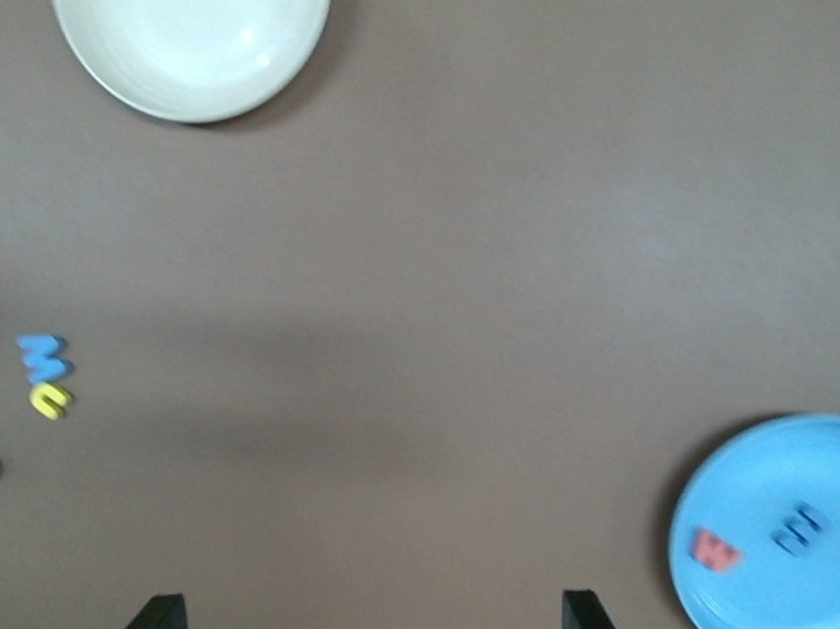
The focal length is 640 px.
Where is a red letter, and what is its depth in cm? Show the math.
Pixel: (714, 550)
Edge pixels: (695, 539), (733, 566)
Span in pixels = √((733 − 695)² + (566 − 539)²) = 47 px
Real span ≈ 3.5 cm
Depth = focal length × real span ÷ span in pixels = 640 × 3.5 ÷ 47 = 47.7 cm
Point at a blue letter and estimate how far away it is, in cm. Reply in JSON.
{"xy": [796, 529], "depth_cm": 46.8}
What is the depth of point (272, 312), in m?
0.49
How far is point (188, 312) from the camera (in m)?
0.49
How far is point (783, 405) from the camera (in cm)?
46.8
